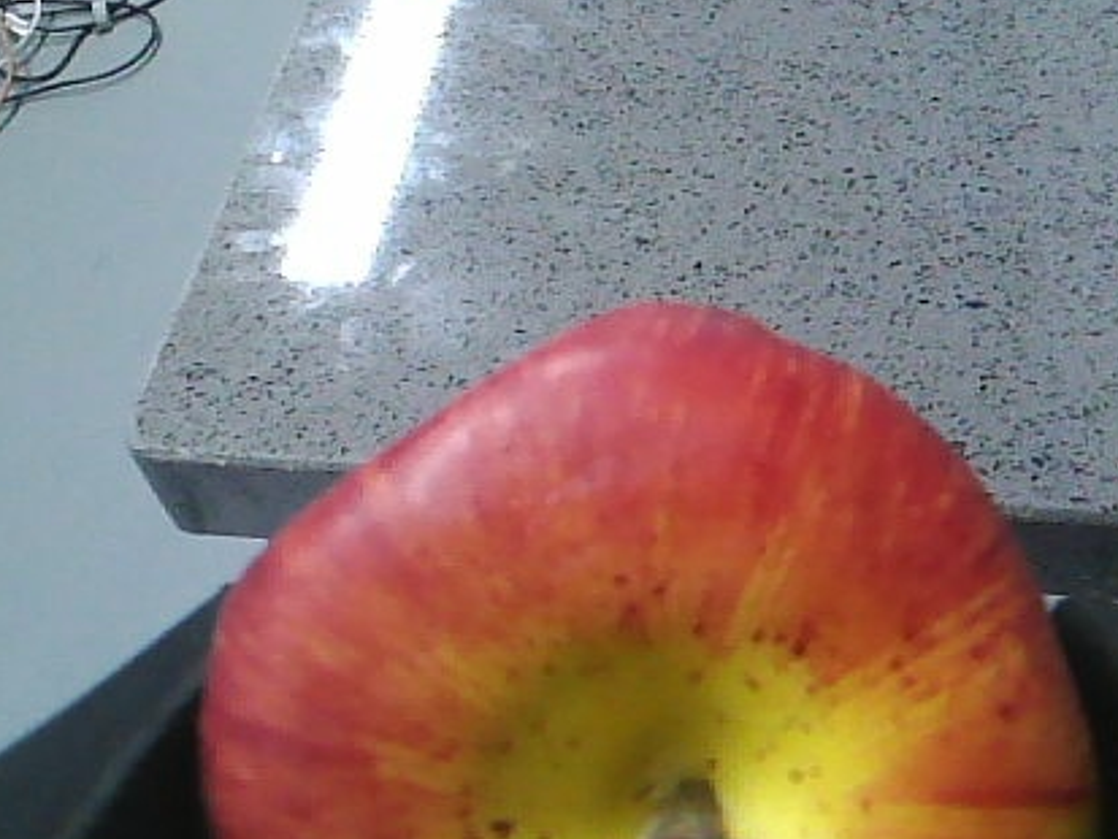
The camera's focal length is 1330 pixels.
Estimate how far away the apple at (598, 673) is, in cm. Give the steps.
Actual span ≈ 6.1 cm
Edge pixels: (209, 673), (1067, 673)
Span in the image = 1067 − 209 = 858 px
Distance from the camera = focal length × actual span / span in the image = 1330 × 6.1 / 858 = 9.5 cm
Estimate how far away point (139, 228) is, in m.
1.607
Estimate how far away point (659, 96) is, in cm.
42.5
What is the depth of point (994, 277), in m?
0.371
